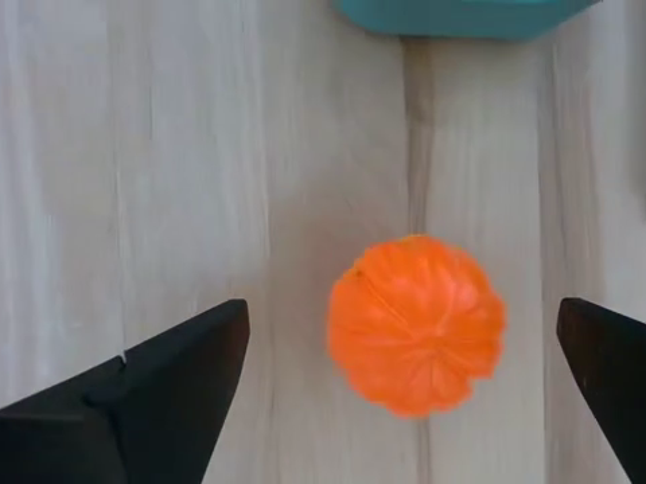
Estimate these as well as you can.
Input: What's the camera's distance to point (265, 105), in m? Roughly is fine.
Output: 0.14 m
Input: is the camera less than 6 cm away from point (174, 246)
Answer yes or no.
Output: No
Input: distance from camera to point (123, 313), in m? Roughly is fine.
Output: 0.14 m
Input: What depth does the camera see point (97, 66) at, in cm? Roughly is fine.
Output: 14 cm
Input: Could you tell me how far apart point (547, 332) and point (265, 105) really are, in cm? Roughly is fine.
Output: 12 cm
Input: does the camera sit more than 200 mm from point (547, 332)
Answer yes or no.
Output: No
